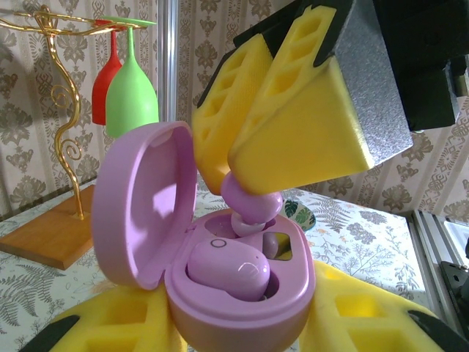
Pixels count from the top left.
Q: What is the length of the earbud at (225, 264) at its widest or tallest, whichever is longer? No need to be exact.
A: 2 centimetres
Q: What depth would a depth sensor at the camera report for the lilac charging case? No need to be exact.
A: 8 centimetres
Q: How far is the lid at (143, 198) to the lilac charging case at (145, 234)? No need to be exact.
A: 1 centimetre
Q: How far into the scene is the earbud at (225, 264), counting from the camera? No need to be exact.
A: 7 centimetres
